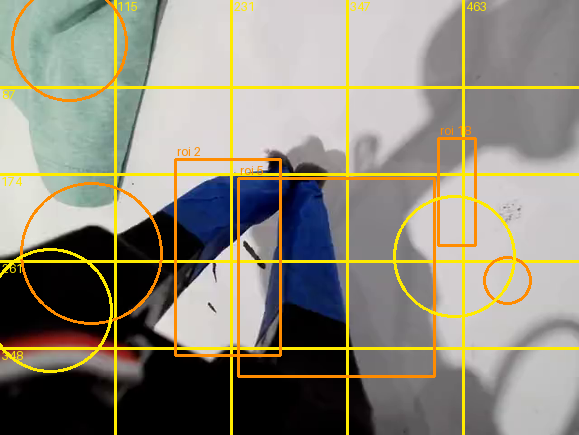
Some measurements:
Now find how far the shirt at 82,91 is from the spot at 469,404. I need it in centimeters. about 22.4 cm
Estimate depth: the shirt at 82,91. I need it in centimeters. about 22.6 cm
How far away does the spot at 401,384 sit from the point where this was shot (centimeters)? about 17.9 cm
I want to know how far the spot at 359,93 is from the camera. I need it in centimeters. about 16.3 cm
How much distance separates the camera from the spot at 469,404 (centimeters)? about 16.5 cm
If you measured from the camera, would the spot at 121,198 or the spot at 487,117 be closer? the spot at 487,117
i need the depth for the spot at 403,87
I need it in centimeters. about 15.4 cm
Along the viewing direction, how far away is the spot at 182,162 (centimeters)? about 22.3 cm
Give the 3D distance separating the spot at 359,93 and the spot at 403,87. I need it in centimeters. about 1.6 cm
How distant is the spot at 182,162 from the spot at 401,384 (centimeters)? about 14.3 cm
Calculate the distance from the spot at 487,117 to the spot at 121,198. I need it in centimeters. about 20.1 cm
